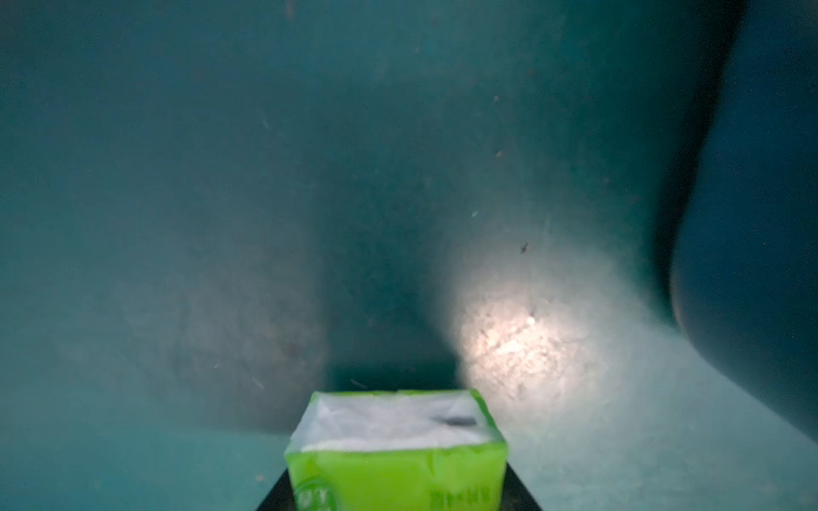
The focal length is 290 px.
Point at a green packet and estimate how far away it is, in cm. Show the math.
Position in the image: (407, 449)
Edges: (285, 450), (507, 450)
Span in the image = 507 - 285 = 222 px
Physical span ≈ 5.0 cm
Depth = focal length · physical span / span in the image = 290 · 5.0 / 222 = 6.5 cm
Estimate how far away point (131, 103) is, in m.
0.065
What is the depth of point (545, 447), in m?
0.101
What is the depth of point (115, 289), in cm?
8.0
